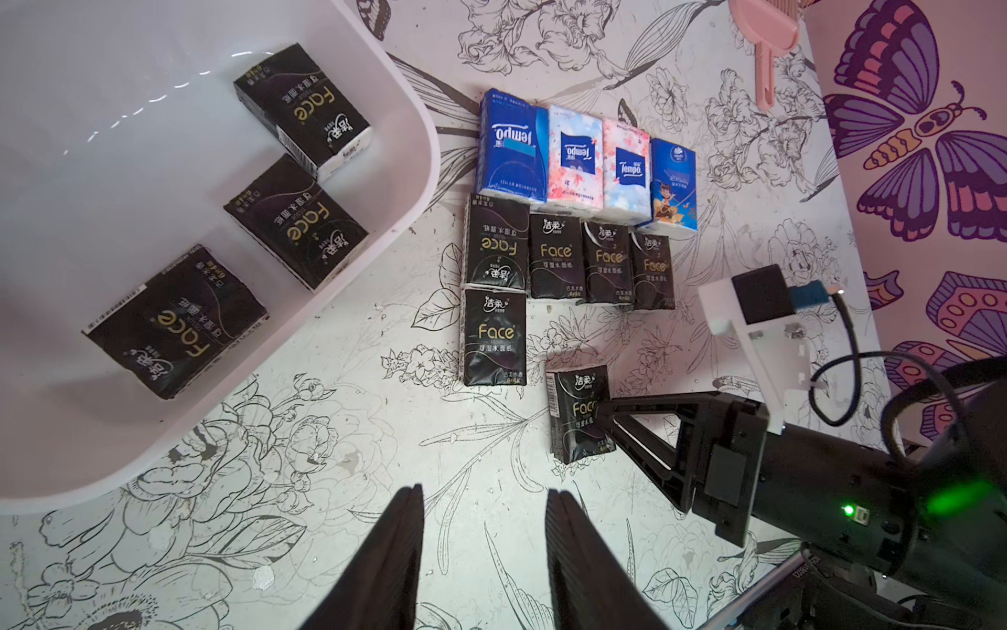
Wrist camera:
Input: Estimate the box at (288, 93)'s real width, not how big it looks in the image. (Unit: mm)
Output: Around 46 mm across.
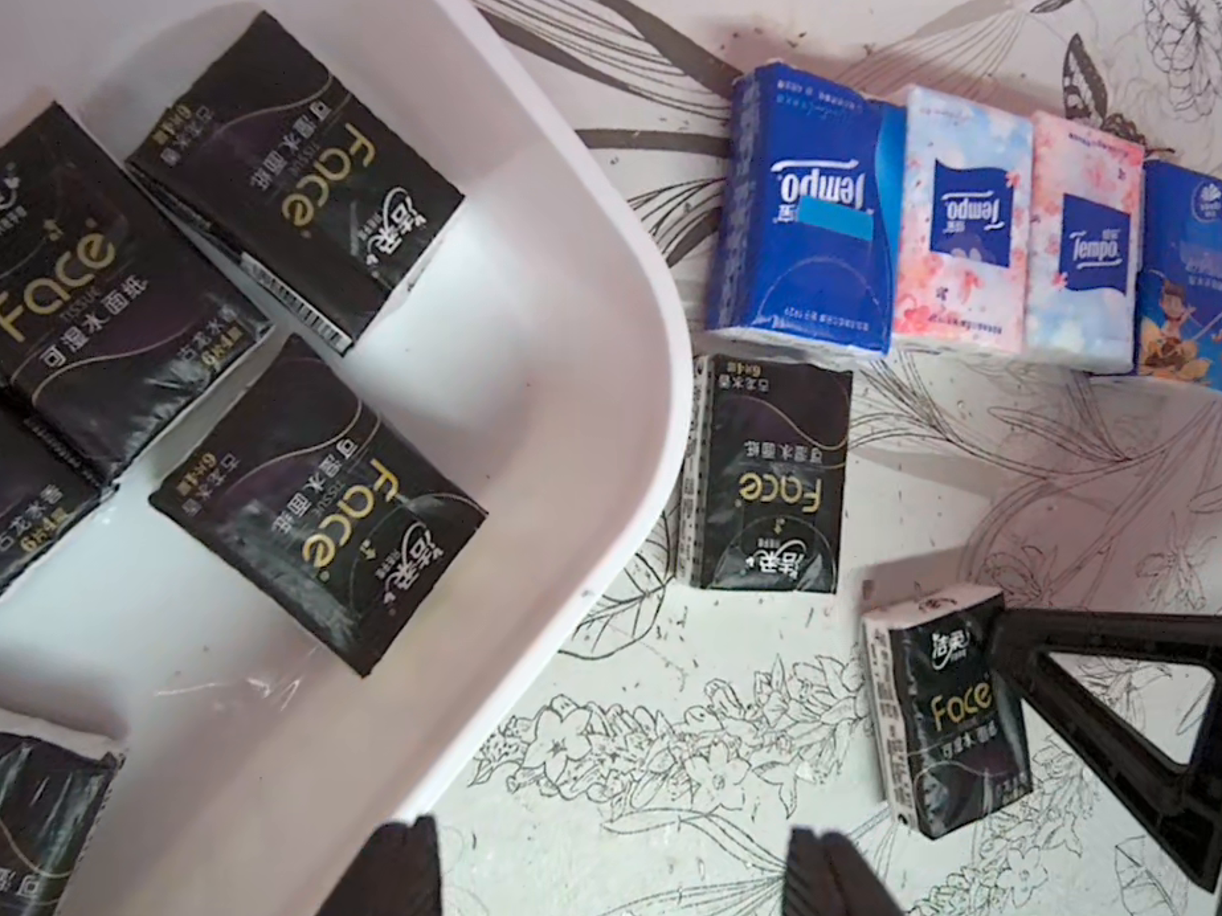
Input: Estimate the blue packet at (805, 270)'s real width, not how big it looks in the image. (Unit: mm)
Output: Around 52 mm across.
